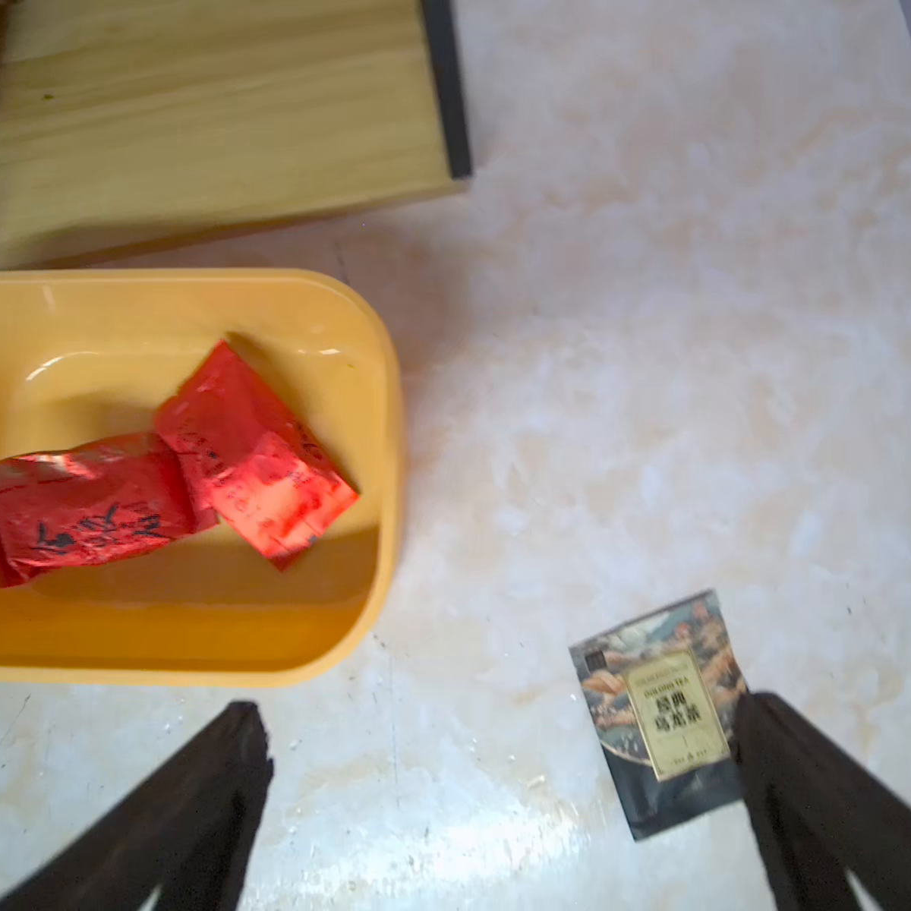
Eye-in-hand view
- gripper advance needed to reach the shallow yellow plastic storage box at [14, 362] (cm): 20.5
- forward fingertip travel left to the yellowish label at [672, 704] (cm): 11.8
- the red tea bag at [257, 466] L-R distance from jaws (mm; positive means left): 123
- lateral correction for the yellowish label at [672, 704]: right
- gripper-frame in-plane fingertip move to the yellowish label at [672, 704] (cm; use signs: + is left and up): -8.9, -13.7
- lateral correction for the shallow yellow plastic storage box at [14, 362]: left
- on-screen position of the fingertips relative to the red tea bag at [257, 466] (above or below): below
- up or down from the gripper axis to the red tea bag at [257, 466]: down
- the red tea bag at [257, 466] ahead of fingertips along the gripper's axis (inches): 6.5
